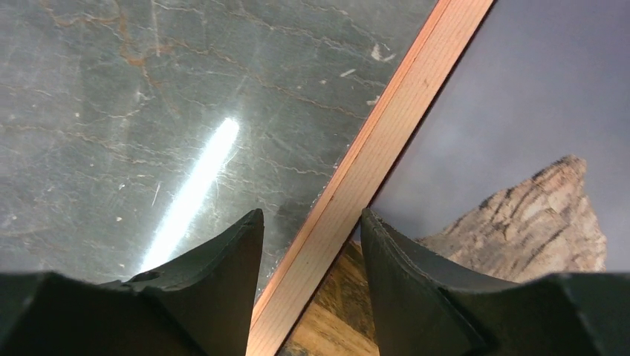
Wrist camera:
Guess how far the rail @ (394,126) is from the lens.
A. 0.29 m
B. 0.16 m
B
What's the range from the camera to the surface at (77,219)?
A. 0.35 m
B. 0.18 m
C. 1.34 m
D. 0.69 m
B
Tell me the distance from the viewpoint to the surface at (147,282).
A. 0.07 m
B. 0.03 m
A
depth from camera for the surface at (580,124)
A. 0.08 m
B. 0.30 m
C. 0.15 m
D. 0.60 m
C
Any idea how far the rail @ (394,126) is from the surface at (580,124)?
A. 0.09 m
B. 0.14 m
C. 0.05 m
A
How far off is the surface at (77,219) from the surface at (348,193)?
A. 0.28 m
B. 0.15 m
B
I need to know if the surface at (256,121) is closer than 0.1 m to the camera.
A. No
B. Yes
A
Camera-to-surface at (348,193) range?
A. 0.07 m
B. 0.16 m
B
